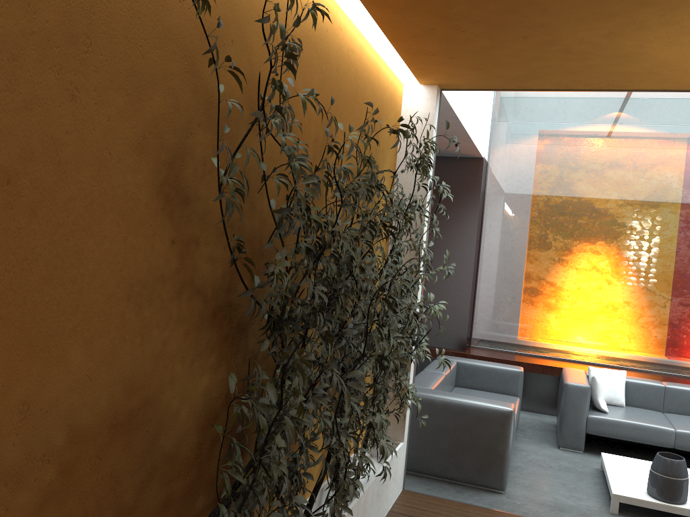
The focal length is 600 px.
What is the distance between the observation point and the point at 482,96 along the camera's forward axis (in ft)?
21.8

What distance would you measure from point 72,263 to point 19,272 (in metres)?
0.16

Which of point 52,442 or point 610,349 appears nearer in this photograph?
point 52,442

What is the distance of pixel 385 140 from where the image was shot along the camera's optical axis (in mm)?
4034

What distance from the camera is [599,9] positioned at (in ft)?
9.11

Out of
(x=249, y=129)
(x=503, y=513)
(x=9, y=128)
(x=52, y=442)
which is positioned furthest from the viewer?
(x=503, y=513)

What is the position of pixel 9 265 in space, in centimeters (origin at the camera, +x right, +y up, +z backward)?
(-74, -2, -131)

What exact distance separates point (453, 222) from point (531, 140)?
1479mm

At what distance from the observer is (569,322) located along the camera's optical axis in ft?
24.4

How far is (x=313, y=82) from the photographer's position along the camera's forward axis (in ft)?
9.18

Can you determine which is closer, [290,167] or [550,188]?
[290,167]

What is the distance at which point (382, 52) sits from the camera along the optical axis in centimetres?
814

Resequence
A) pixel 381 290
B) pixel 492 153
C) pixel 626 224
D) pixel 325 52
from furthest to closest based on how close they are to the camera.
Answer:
pixel 492 153, pixel 626 224, pixel 325 52, pixel 381 290

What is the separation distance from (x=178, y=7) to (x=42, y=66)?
0.57 meters

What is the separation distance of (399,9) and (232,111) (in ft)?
4.30

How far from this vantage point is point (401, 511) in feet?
13.4

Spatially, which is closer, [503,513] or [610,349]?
[503,513]

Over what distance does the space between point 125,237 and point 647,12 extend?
8.33 ft

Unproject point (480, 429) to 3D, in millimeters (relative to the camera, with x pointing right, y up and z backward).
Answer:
(1042, -1318, -4609)

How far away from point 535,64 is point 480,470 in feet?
9.78

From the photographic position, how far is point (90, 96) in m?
1.49

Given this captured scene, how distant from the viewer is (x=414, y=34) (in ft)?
10.9

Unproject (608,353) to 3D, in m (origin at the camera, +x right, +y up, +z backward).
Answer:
(3.21, -1.16, -7.28)
